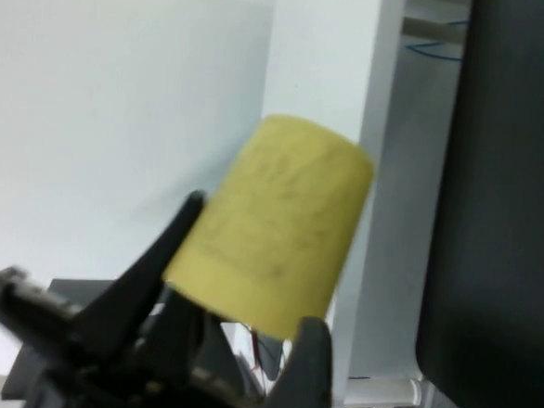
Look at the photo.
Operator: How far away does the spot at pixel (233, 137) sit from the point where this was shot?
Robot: ~1244 millimetres
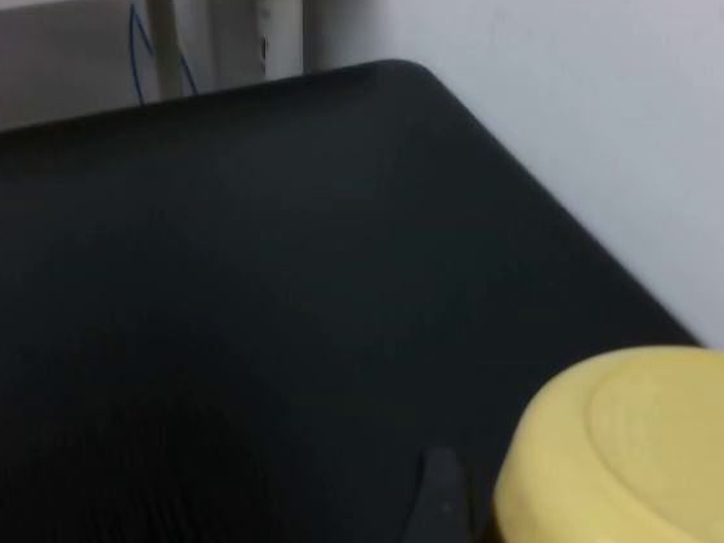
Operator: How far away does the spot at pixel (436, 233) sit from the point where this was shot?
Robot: ~441 millimetres
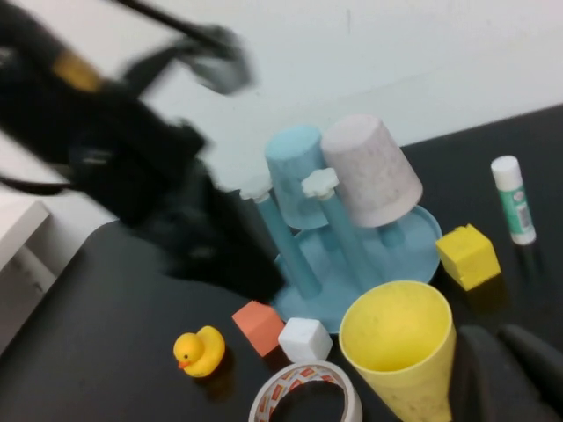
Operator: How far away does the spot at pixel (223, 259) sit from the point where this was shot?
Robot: ~264 millimetres
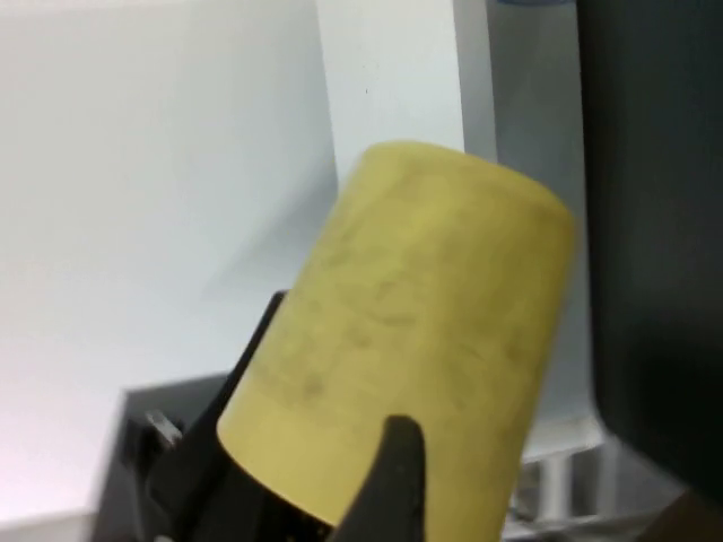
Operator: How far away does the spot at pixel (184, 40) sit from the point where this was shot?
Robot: ~1009 millimetres
